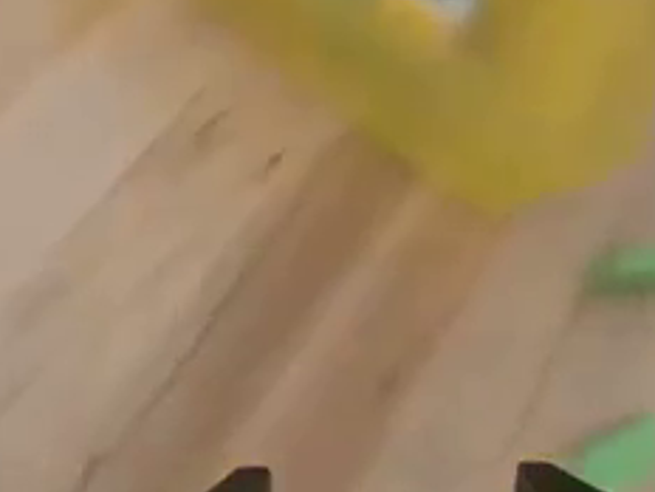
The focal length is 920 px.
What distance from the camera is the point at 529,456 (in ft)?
1.148

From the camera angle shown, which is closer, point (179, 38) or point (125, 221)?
point (125, 221)

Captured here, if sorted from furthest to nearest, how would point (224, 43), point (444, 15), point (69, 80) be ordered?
point (444, 15) > point (224, 43) > point (69, 80)

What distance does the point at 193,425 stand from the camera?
0.294m

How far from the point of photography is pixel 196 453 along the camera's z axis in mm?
291

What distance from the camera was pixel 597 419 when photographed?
372mm

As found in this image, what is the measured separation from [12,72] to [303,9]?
122 mm

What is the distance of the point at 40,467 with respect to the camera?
0.269 m

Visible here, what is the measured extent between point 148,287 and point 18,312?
4.3cm

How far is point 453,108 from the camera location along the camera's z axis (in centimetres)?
39.5

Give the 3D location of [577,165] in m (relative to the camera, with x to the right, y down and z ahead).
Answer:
(0.112, -0.035, 0.417)

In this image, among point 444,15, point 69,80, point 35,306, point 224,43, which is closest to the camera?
point 35,306

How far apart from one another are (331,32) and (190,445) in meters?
0.179

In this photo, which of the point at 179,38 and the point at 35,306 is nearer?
the point at 35,306

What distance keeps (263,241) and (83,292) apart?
0.069 m

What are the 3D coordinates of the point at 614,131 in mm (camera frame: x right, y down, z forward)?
(134, -53, 436)

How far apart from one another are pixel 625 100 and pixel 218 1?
0.206 metres

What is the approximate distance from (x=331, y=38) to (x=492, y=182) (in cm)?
8.9

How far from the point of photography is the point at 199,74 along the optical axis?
34.4 centimetres

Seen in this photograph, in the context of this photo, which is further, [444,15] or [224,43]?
[444,15]

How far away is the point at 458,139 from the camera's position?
1.282 feet

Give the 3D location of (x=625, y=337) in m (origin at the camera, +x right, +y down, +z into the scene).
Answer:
(0.129, 0.040, 0.395)

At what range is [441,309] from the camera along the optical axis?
0.356 metres
